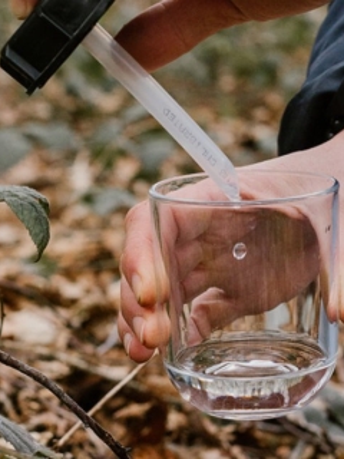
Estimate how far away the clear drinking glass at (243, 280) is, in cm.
57.0
